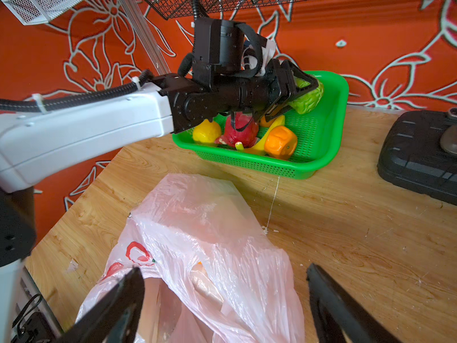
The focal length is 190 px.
Prompt: If a tool sits on the right side of the orange fruit at (x=281, y=143) in the camera's view and pushes it sideways, will the orange fruit at (x=281, y=143) move away from the gripper?
Options: yes | no
Response: no

Prompt: If the lumpy green fruit at (x=308, y=99) and the yellow round fruit at (x=207, y=132) are sorted by x with reverse=False, which ends up last, the yellow round fruit at (x=207, y=132) or the lumpy green fruit at (x=308, y=99)?
Options: the lumpy green fruit | the yellow round fruit
Response: the lumpy green fruit

